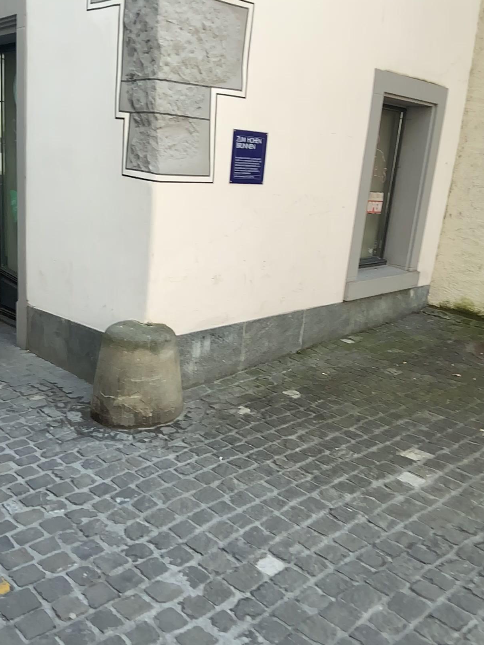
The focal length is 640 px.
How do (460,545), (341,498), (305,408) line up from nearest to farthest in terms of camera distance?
1. (460,545)
2. (341,498)
3. (305,408)

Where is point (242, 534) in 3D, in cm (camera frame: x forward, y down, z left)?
(229, 76, 0)

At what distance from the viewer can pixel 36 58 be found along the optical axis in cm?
390

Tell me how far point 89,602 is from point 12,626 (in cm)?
23

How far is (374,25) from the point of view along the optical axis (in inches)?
162

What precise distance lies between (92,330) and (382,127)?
2.85m

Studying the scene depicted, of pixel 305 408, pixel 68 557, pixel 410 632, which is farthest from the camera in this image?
pixel 305 408

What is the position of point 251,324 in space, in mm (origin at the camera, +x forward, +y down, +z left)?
(3922, 14, -57)

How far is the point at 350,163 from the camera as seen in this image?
422cm

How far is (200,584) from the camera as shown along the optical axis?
2023 mm

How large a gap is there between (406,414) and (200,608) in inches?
72.7

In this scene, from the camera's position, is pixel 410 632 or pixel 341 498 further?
pixel 341 498

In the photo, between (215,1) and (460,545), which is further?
(215,1)

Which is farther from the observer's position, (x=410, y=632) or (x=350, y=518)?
(x=350, y=518)

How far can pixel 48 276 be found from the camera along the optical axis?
412 centimetres

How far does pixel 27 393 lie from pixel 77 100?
5.49 feet

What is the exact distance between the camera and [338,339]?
463 cm

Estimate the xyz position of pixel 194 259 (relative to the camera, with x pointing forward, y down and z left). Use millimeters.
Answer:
(3438, -343, 256)

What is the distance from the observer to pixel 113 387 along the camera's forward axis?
3.13 m

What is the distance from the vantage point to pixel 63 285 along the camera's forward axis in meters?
3.96

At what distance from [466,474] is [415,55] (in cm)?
319

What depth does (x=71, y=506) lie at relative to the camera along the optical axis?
2.43 metres

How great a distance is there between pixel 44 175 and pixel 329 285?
2.01 metres
